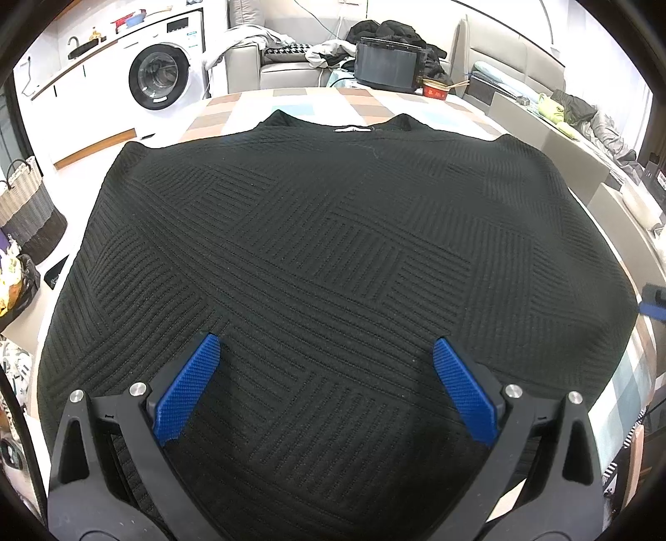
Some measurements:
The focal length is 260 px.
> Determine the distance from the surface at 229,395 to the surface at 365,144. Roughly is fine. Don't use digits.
twenty-five centimetres
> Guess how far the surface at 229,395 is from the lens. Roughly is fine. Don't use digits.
ten centimetres
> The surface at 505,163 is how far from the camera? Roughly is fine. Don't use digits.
twenty-five centimetres
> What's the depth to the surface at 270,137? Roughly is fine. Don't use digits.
twenty-four centimetres
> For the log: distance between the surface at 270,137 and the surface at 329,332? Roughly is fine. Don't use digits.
twenty-one centimetres
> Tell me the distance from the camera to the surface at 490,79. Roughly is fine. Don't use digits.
one hundred sixty-eight centimetres
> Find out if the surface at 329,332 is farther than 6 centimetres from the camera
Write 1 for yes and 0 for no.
1
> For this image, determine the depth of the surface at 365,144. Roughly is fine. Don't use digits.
twenty-four centimetres
